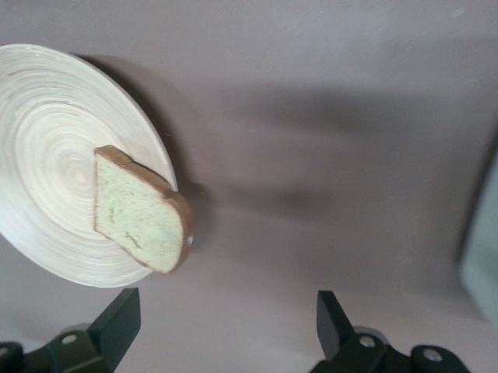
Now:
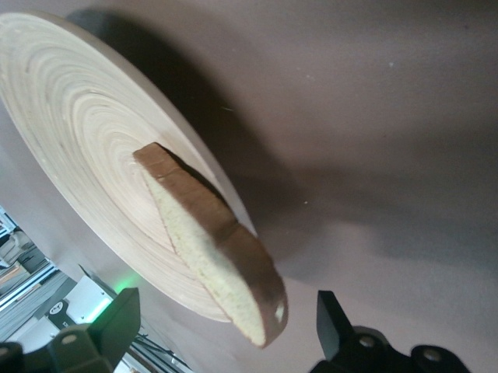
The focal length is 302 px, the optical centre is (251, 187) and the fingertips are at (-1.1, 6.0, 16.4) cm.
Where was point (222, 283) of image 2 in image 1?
[152, 231]
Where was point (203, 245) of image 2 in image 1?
[149, 204]
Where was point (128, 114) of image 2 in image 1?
[96, 124]
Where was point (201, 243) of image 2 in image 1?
[147, 203]
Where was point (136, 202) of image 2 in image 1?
[57, 192]
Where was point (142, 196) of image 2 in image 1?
[68, 187]
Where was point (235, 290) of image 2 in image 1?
[165, 230]
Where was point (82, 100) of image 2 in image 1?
[50, 106]
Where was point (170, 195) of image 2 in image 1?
[130, 174]
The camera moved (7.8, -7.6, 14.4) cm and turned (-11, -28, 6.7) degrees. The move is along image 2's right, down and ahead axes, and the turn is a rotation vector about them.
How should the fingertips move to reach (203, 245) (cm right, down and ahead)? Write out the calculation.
Same point in image 1: (149, 204)
Lens distortion: small
Without the rotation = (149, 204) rotated by (11, 28, -6.7) degrees = (300, 148)
Disparity in x = 300 - 203 = 97 px
Pixels from centre = 300 - 251 = 49 px
Depth = (focal length * move right - pixels from centre * move ahead) / disparity = (302 * 7.8 - 49 * 14.4) / 97 = (2355.6 - 705.6) / 97 = 1650 / 97 = 17.0 cm
Right of the camera = (x - centre x) * depth / focal length = (203 - 251) * 17.0 / 302 = -2.7 cm
Down from the camera = (y - centre y) * depth / focal length = (245 - 187) * 17.0 / 302 = 3.3 cm
From the fingertips = (right, down, depth) - fingertips = (-2.7, 3.3, 17.0) - (-1.1, 6.0, 16.4) = (-1.6, -2.7, 0.6) cm
Between the fingers? no
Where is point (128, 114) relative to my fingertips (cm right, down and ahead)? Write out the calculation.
Same point in image 1: (96, 124)
Lens distortion: small
Without the rotation = (96, 124) rotated by (11, 28, -6.7) degrees = (243, 80)
Disparity in x = 243 - 128 = 115 px
Pixels from centre = 243 - 251 = -8 px
Depth = (focal length * move right - pixels from centre * move ahead) / disparity = (302 * 7.8 - (-8) * 14.4) / 115 = (2355.6 - (-115.2)) / 115 = 2470.8 / 115 = 21.5 cm
Right of the camera = (x - centre x) * depth / focal length = (128 - 251) * 21.5 / 302 = -8.8 cm
Down from the camera = (y - centre y) * depth / focal length = (114 - 187) * 21.5 / 302 = -5.2 cm
From the fingertips = (right, down, depth) - fingertips = (-8.8, -5.2, 21.5) - (-1.1, 6.0, 16.4) = (-7.7, -11.2, 5.1) cm
Between the fingers? no
